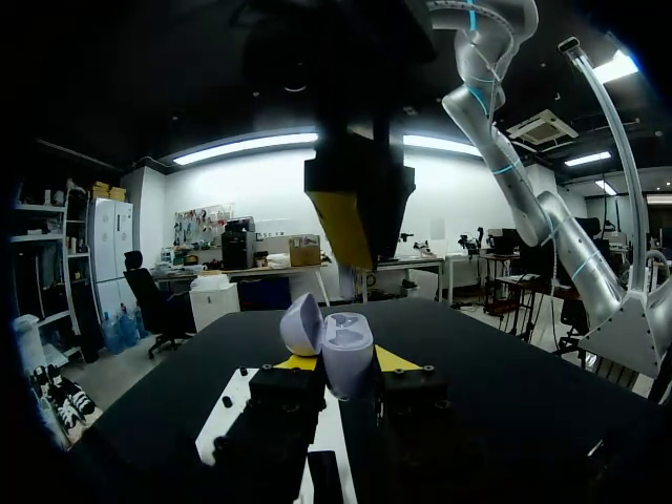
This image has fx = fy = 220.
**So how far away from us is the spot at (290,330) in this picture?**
0.10 meters

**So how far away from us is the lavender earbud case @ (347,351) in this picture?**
0.09 meters

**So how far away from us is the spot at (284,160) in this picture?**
2.98 meters

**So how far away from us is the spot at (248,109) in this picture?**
2.35 meters

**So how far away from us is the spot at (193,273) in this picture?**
2.32 meters

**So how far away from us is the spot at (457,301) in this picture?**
3.17 meters

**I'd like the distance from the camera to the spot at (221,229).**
2.86 meters

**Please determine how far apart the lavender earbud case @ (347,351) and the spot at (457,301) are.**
3.54 meters

